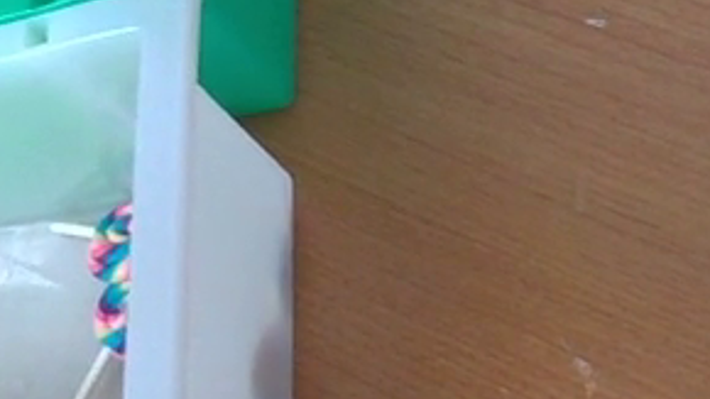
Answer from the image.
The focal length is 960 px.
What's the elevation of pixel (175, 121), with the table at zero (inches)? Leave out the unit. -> 3.1
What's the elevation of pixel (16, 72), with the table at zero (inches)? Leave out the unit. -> 2.9
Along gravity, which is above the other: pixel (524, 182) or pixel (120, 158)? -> pixel (120, 158)
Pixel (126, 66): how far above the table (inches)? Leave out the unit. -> 2.7
